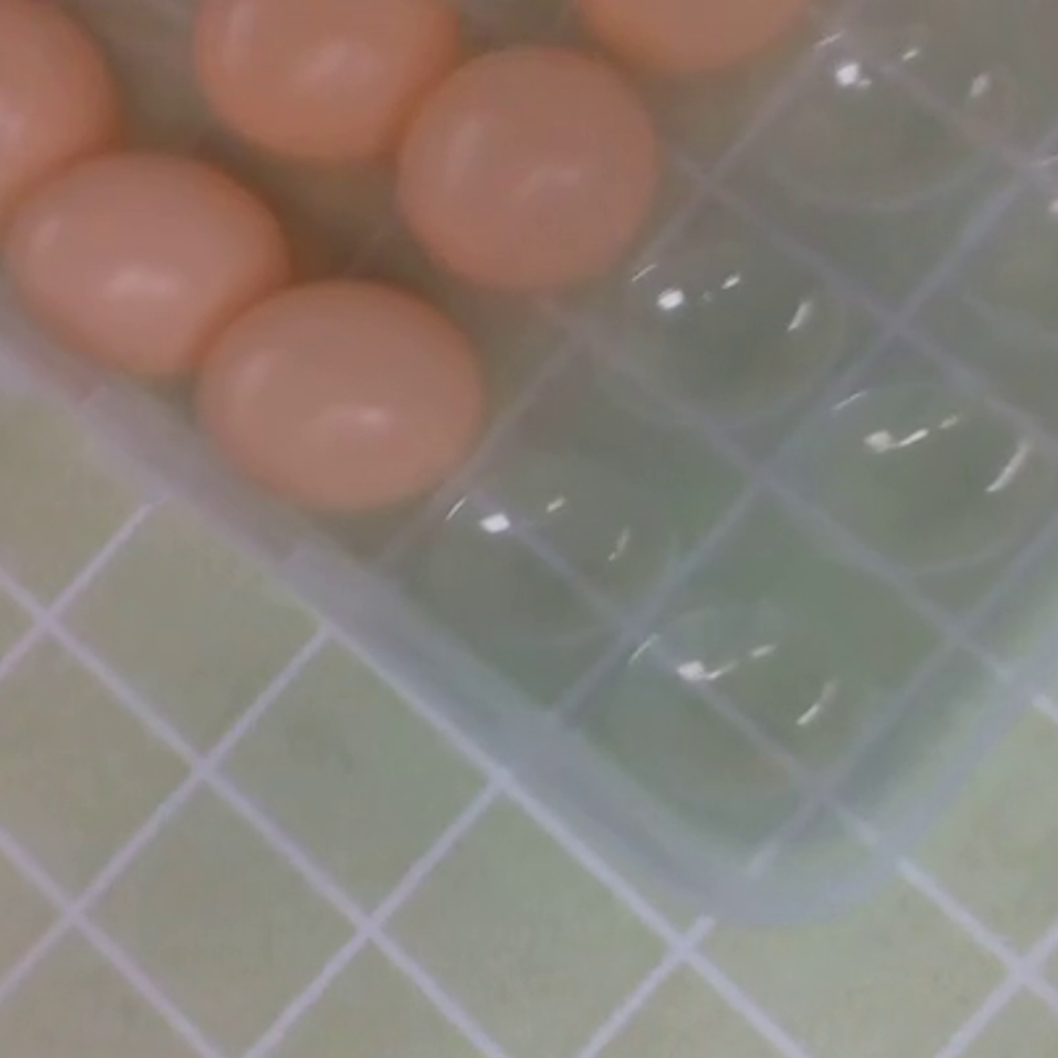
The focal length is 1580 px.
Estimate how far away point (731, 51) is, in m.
0.313
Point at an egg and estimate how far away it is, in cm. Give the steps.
Location: (140, 250)
Opposite edges: (56, 334), (229, 176)
Apparent span = √((229 − 56)² + (334 − 176)²) = 234 px
Physical span ≈ 4.5 cm
Distance from the camera = focal length × physical span ÷ apparent span = 1580 × 4.5 ÷ 234 = 30.4 cm
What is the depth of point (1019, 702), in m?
0.296
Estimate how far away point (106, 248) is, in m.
0.301
